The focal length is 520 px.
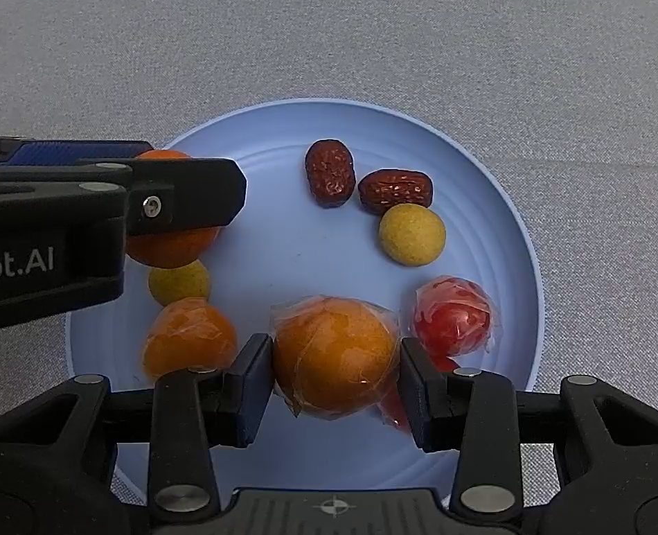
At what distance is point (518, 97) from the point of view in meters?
0.26

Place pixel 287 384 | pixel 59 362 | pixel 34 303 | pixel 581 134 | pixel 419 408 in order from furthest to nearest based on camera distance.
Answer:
pixel 581 134 > pixel 59 362 > pixel 287 384 > pixel 419 408 > pixel 34 303

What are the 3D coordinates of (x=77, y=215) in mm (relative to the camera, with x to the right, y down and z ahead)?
(-36, -7, 67)

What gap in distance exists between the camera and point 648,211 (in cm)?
22.7

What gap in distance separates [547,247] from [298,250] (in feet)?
0.38

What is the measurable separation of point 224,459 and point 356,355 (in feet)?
0.35

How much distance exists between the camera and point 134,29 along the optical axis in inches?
12.61

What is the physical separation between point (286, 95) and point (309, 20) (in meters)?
0.07

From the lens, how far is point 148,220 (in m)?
0.11

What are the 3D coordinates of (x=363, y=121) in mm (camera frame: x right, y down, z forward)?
(16, -69, 239)

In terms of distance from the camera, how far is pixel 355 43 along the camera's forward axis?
0.29 meters

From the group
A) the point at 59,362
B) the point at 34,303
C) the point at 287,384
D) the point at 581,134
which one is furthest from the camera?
the point at 581,134

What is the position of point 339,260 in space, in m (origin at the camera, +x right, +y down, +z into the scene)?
(0.005, -0.003, 0.231)

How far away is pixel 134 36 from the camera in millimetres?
317

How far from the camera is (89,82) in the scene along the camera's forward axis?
304mm

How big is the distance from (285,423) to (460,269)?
9.8cm

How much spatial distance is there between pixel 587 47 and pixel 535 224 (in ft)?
0.46

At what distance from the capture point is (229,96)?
11.22 inches

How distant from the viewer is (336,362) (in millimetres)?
121

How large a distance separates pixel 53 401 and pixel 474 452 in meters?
0.07

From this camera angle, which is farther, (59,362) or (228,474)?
(59,362)

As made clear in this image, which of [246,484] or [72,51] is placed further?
[72,51]
